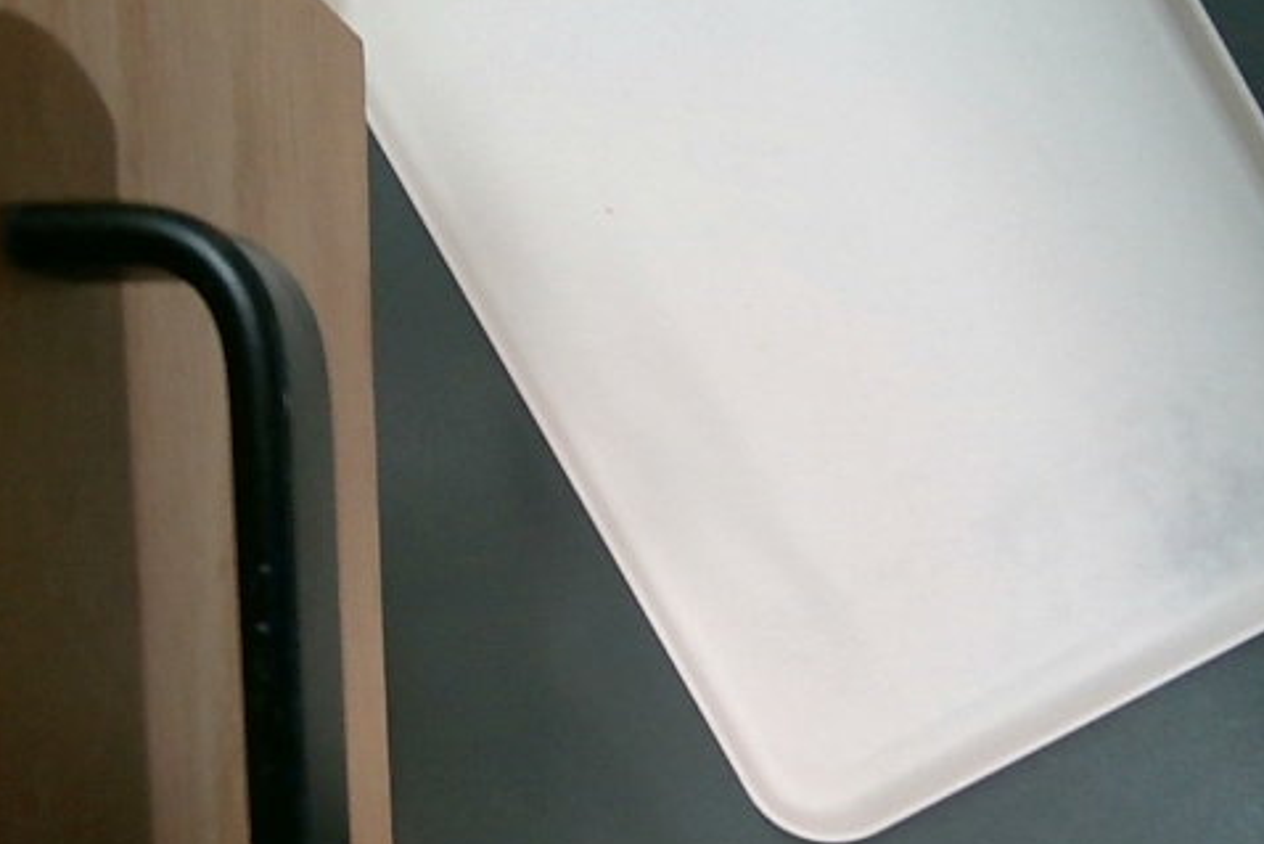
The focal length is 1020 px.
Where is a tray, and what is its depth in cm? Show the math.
Position in the image: (913, 292)
Edge pixels: (540, 424), (1219, 46)
Span in pixels = sqrt((1219 - 540)**2 + (424 - 46)**2) = 777 px
Physical span ~ 26.8 cm
Distance from the camera = focal length * physical span / span in pixels = 1020 * 26.8 / 777 = 35.2 cm
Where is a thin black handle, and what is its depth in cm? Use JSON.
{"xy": [72, 239], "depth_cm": 11.9}
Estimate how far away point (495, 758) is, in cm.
39.1
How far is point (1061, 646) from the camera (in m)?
0.37
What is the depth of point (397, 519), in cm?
38.7
